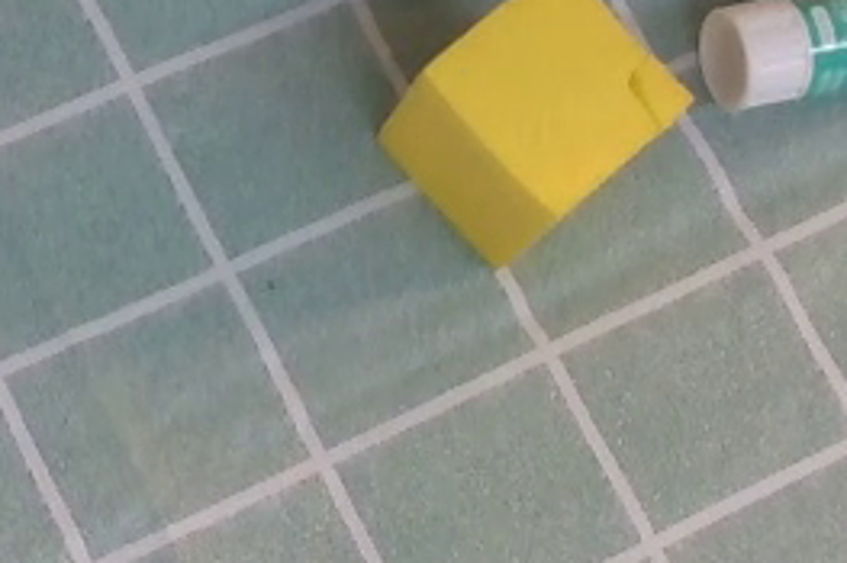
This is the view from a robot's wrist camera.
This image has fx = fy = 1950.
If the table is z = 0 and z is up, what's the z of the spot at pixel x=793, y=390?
0.0 cm
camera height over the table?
34.0 cm
